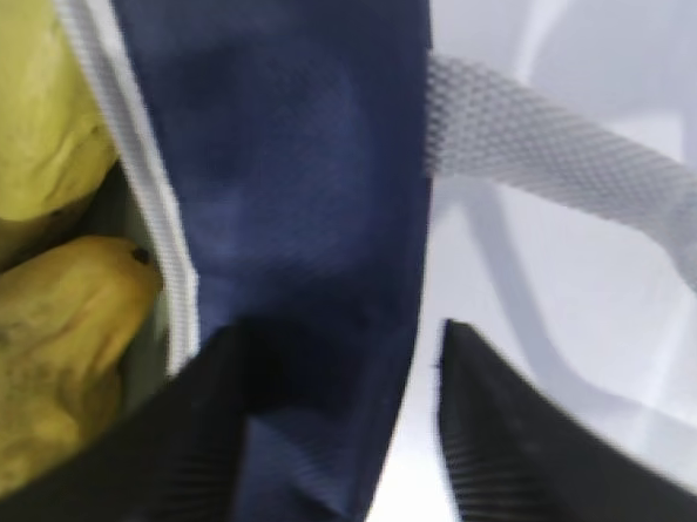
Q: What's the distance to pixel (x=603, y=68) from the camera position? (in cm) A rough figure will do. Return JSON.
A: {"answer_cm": 17}
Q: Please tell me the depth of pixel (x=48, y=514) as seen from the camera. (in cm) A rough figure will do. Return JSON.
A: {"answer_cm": 6}
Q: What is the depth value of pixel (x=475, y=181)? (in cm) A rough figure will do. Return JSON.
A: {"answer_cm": 19}
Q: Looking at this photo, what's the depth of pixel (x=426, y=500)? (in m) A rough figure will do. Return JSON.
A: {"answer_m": 0.23}
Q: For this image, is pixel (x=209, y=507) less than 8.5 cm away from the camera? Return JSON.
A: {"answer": false}
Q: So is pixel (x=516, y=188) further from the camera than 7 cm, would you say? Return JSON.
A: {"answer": true}
